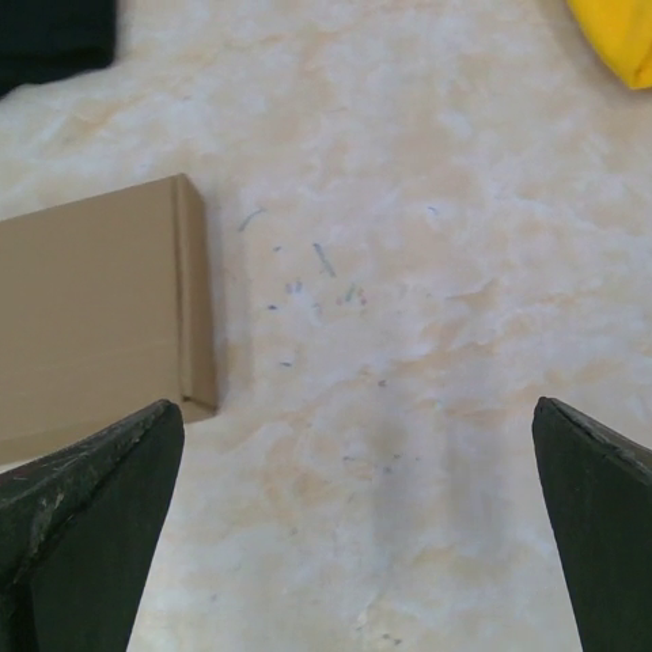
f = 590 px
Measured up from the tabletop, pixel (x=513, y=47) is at 0.0 cm.
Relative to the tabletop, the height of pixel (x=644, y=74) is 2.4 cm.
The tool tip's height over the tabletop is 14.5 cm.
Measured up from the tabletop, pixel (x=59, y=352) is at 3.2 cm.
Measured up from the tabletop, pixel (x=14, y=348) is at 3.2 cm.
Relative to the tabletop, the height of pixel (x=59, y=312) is 3.2 cm.
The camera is 29.0 cm above the tabletop.
